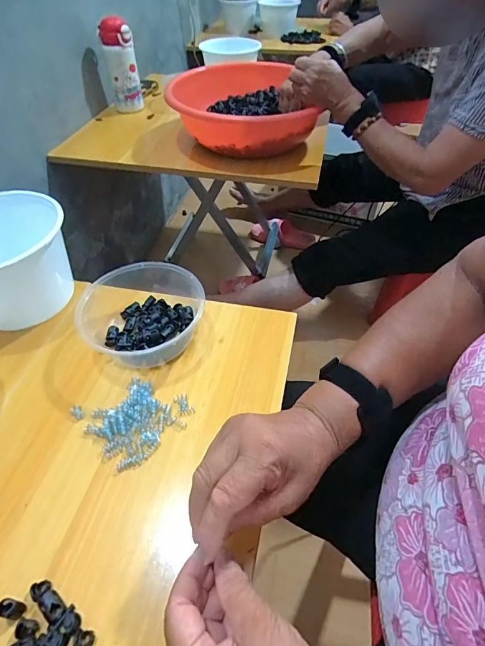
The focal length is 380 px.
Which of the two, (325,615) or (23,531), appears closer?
(23,531)

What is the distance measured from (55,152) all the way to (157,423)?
76.8 cm

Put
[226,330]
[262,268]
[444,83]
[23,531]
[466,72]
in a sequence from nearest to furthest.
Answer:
1. [23,531]
2. [226,330]
3. [466,72]
4. [444,83]
5. [262,268]

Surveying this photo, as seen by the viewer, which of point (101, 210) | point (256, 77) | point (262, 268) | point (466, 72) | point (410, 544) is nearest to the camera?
point (410, 544)

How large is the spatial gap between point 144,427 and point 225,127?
545mm

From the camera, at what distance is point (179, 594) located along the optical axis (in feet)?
0.879

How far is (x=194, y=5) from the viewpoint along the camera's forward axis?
133.9 cm

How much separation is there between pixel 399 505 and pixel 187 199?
1.497m

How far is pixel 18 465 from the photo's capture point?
0.378m

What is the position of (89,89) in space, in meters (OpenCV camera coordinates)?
(-0.377, -0.578, 0.912)

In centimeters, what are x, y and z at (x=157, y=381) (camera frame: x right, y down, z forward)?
(-9.5, 6.4, 43.0)

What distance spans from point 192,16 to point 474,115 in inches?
46.43

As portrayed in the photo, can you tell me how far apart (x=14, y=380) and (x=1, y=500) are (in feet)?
0.423

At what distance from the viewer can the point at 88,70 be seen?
87.7cm

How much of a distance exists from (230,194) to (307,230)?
0.333 metres

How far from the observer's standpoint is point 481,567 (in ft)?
0.707

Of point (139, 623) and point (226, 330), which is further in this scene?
point (226, 330)

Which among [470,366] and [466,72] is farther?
[466,72]

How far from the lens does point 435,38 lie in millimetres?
872

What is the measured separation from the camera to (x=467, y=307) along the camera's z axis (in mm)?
317

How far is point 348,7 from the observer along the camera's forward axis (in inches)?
53.18

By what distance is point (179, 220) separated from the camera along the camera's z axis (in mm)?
1464

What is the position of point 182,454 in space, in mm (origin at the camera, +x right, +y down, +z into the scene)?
(-59, 128, 382)
